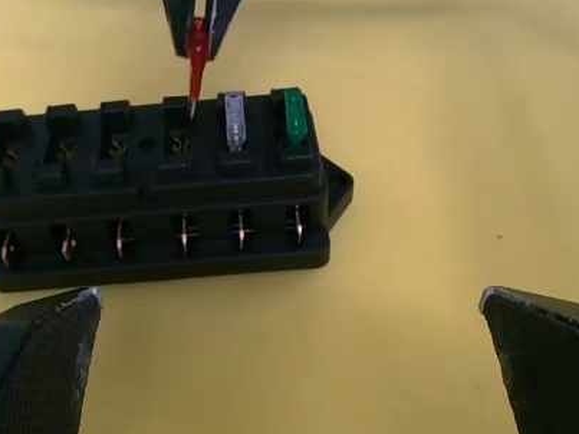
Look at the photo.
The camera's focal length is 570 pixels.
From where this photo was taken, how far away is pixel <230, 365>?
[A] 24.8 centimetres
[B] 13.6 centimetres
B
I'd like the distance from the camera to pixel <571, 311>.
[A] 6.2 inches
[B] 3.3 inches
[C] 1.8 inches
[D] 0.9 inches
B
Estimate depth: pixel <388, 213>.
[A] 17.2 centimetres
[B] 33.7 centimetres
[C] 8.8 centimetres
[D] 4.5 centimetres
A
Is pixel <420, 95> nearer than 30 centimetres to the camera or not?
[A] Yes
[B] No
A
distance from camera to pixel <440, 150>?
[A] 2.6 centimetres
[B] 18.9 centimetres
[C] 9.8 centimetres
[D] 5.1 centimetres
B
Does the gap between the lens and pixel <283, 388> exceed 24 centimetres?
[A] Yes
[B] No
B
